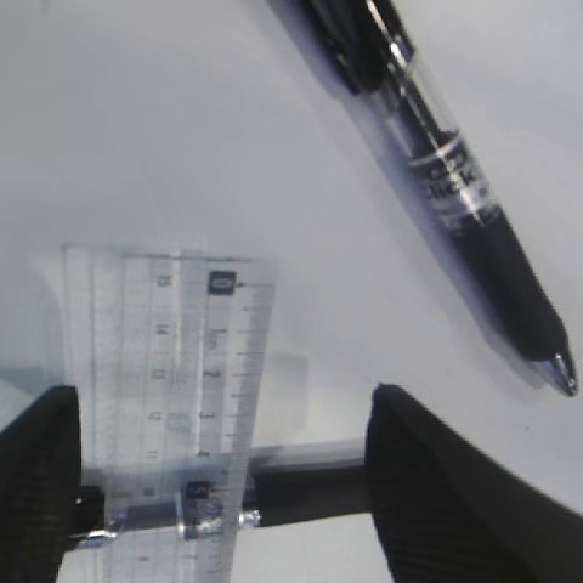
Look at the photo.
What is the remaining forward travel for the fingers to reach the black pen at (311, 496)? Answer in cm. 1.2 centimeters
Identify whether the black pen at (311, 496) is left or right of the gripper in the image. right
